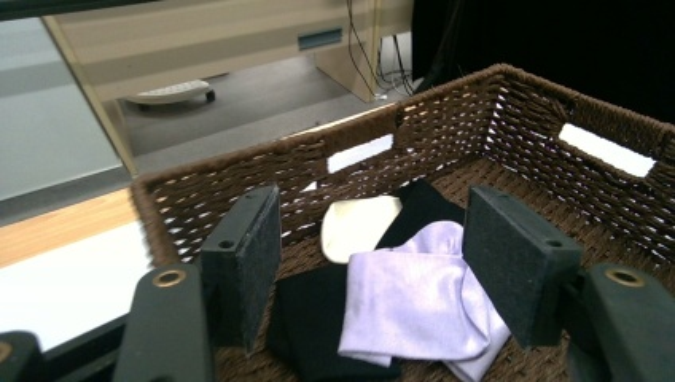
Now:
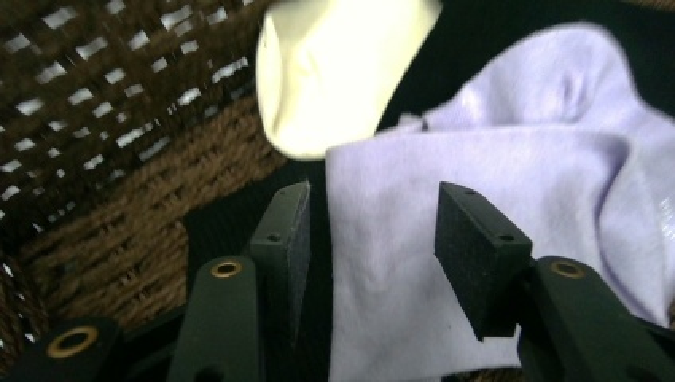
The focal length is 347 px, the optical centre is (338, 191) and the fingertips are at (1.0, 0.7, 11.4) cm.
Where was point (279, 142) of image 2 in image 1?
[328, 255]
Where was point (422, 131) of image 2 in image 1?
[390, 251]
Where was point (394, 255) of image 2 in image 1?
[374, 297]
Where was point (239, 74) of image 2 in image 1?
[310, 228]
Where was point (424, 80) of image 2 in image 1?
[393, 235]
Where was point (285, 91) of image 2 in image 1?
[334, 234]
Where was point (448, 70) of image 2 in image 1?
[403, 232]
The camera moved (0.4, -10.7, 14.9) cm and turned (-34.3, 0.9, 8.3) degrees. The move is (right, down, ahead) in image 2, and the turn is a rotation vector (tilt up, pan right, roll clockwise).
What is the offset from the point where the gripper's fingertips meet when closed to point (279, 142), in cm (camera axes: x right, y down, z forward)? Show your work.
Same point in image 1: (328, 255)
Lens distortion: small
Corrected for the turn = (328, 255) rotated by (34.3, -0.9, -8.3) degrees = (315, 40)
Shift in y = 40 - 142 = -102 px
Pixels from centre = 40 - 191 = -151 px
Depth = (focal length · move down - pixels from centre · move ahead) / shift = (347 · (-10.7) - (-151) · 14.9) / (-102) = (-3712.9 - (-2249.9)) / (-102) = -1463 / (-102) = 14.3 cm
Right of the camera = (x - centre x) · depth / focal length = (279 - 338) · 14.3 / 347 = -2.4 cm
Down from the camera = (y - centre y) · depth / focal length = (142 - 191) · 14.3 / 347 = -2.0 cm
Offset = (right, down, depth) - fingertips = (-2.4, -2.0, 14.3) - (1.0, 0.7, 11.4) = (-3.4, -2.7, 2.9) cm
If I closed now, would that point be between the fingertips? no
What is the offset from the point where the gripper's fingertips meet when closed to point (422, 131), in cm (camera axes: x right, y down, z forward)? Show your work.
Same point in image 1: (390, 251)
Lens distortion: small
Corrected for the turn = (390, 251) rotated by (34.3, -0.9, -8.3) degrees = (381, 25)
Shift in y = 25 - 131 = -106 px
Pixels from centre = 25 - 191 = -166 px
Depth = (focal length · move down - pixels from centre · move ahead) / shift = (347 · (-10.7) - (-166) · 14.9) / (-106) = (-3712.9 - (-2473.4)) / (-106) = -1239.5 / (-106) = 11.7 cm
Right of the camera = (x - centre x) · depth / focal length = (422 - 338) · 11.7 / 347 = 2.8 cm
Down from the camera = (y - centre y) · depth / focal length = (131 - 191) · 11.7 / 347 = -2.0 cm
Offset = (right, down, depth) - fingertips = (2.8, -2.0, 11.7) - (1.0, 0.7, 11.4) = (1.8, -2.7, 0.3) cm
If I closed now, would that point be between the fingertips? no
